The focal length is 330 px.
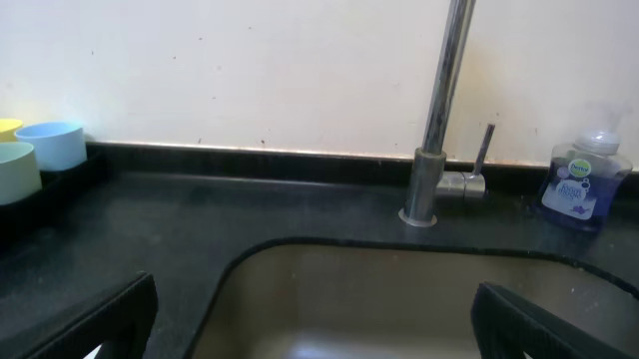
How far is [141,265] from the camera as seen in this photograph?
12.78 inches

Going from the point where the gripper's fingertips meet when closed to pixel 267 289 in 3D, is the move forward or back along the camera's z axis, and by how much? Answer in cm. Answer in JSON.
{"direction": "forward", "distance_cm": 24.9}

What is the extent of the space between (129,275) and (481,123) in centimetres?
47.1

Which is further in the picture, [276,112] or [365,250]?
[276,112]

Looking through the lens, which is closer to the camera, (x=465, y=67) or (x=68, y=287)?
(x=68, y=287)

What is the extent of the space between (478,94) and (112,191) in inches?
20.46

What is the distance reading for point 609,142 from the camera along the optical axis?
37.2 centimetres

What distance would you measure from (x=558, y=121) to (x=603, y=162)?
0.320 ft

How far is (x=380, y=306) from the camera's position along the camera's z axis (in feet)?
1.18

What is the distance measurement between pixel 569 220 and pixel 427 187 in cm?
19.5

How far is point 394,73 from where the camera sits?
435mm

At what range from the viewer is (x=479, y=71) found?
0.43 meters

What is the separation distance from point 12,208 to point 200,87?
0.835 feet

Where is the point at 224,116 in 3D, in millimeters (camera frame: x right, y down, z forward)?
(-139, -97, 473)

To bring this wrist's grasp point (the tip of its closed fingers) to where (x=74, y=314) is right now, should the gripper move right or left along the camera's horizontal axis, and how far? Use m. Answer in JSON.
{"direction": "left", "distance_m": 0.052}

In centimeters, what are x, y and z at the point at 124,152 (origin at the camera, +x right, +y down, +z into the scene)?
(-29.0, -4.6, 48.0)

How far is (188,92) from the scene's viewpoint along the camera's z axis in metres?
0.46

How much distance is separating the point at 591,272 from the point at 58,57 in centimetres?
71.7

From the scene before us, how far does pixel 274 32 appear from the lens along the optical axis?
1.387 feet

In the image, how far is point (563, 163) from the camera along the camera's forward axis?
401 mm

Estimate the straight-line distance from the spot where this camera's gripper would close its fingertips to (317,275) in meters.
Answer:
0.27

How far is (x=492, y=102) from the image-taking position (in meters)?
0.45

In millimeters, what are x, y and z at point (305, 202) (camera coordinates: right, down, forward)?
(-20, 26, 433)

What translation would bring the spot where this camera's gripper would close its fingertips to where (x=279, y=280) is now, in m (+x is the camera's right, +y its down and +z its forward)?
(-0.045, 0.077, 0.255)

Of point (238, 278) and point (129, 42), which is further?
point (129, 42)
